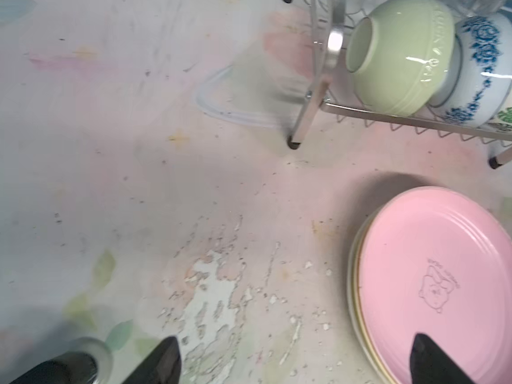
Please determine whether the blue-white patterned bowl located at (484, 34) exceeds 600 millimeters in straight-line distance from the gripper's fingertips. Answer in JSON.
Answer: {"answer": false}
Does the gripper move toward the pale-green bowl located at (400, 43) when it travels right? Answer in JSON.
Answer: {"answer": true}
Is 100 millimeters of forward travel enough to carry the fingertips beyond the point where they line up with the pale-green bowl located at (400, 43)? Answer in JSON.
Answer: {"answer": false}
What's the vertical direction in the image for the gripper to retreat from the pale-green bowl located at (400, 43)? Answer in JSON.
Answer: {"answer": "down"}
